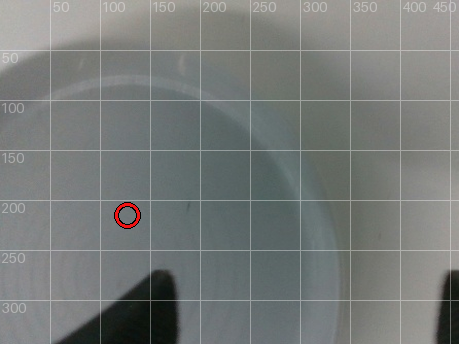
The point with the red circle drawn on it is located 0.096 m from the end effector's fingertips.
